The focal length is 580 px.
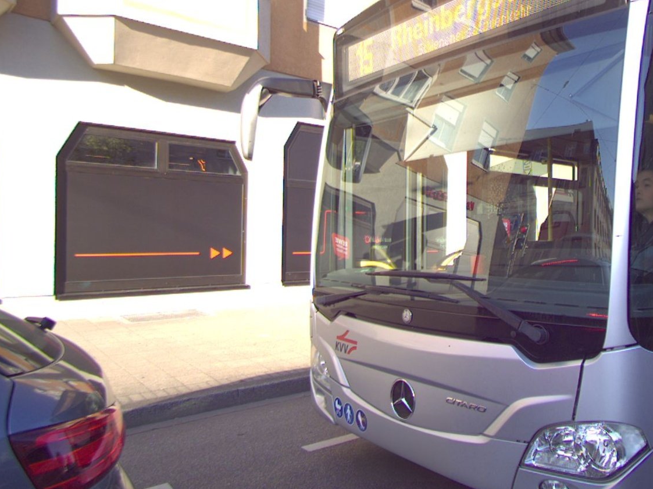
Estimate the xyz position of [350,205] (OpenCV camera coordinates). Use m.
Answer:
(0.18, -0.27, 4.19)

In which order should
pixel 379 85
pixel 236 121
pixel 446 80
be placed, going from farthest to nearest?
pixel 236 121
pixel 379 85
pixel 446 80

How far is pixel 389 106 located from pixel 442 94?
50 centimetres

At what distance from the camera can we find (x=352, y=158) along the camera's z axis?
4254 mm

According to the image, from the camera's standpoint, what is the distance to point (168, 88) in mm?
9426

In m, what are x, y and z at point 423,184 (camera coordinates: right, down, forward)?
(0.81, -0.48, 4.76)

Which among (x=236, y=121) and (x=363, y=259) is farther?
(x=236, y=121)

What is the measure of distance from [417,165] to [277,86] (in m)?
1.38

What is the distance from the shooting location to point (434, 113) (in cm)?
336

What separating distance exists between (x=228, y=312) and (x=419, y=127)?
20.9 ft

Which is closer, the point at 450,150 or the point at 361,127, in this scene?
the point at 450,150

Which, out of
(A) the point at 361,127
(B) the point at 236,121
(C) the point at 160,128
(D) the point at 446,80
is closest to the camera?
(D) the point at 446,80

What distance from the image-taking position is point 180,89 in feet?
31.3

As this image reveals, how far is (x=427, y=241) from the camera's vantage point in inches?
183

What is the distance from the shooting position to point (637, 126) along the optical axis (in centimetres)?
216

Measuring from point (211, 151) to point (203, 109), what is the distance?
1.57 meters

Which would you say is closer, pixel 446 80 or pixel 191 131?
pixel 446 80

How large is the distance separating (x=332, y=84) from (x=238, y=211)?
6367mm

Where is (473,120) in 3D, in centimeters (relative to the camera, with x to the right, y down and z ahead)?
(81, -66, 308)

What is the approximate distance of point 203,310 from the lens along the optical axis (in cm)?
951

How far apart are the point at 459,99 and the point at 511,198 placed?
0.84 m

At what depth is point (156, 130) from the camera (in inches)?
371

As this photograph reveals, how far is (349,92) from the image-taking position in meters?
3.92
